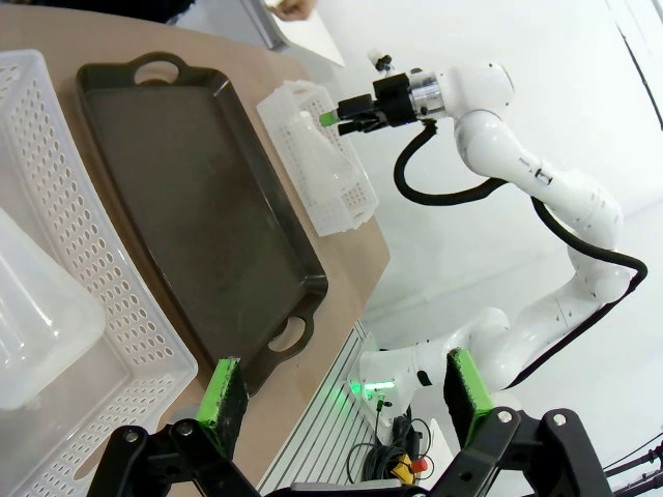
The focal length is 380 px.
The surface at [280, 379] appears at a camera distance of 18.1 in.
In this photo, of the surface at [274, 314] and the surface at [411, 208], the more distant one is the surface at [411, 208].
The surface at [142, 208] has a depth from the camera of 13.8 in.
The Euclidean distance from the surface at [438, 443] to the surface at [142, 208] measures 48.8 in.
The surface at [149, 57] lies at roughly 14.6 in from the camera.
